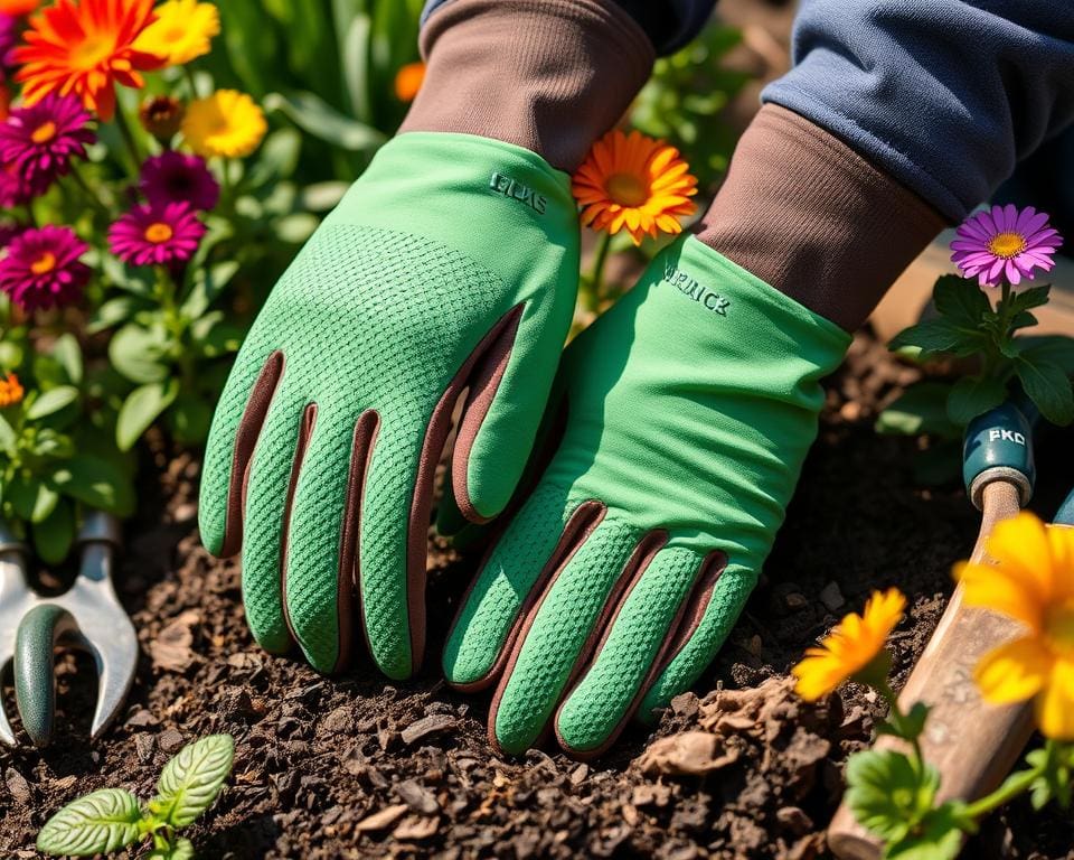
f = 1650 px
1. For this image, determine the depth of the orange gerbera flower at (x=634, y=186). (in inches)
Around 26.6 in
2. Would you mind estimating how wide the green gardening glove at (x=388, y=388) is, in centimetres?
Around 11.4 cm
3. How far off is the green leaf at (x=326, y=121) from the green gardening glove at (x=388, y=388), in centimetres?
Around 23.3 cm
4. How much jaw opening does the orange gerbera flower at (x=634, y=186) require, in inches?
Around 1.9 in
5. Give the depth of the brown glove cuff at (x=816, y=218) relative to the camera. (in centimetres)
Around 63.8 cm
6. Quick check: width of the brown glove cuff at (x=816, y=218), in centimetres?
Around 7.8 cm
